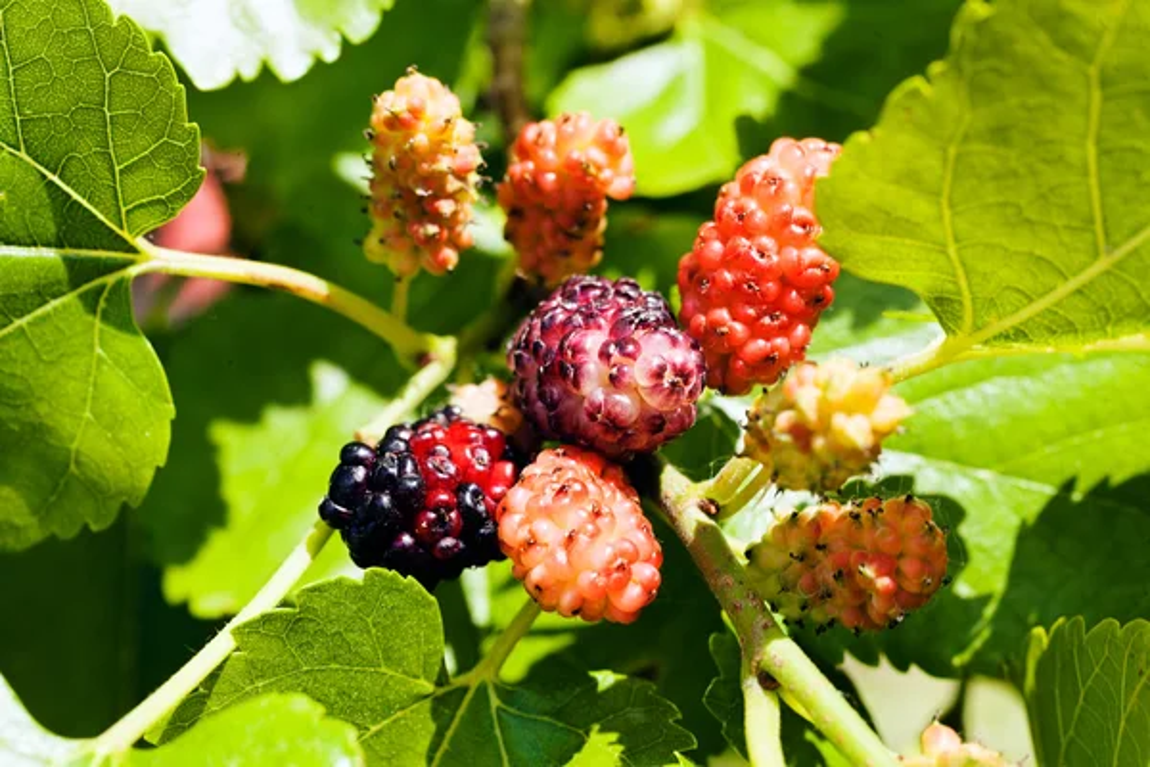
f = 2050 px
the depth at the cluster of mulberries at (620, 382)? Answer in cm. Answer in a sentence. The cluster of mulberries at (620, 382) sits 16.2cm from the camera.
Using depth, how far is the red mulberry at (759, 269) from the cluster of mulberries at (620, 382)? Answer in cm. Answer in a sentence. The 3D distance between the red mulberry at (759, 269) and the cluster of mulberries at (620, 382) comes to 1.5cm.
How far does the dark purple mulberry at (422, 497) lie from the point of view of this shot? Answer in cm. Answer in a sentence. The picture puts the dark purple mulberry at (422, 497) at a depth of 16.7cm.
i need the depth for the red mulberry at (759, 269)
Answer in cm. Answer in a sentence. Along the camera's viewing axis, the red mulberry at (759, 269) is 16.5cm out.
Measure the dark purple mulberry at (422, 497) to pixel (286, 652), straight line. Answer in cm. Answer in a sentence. Pixel (286, 652) lies at a distance from the dark purple mulberry at (422, 497) of about 1.7cm.
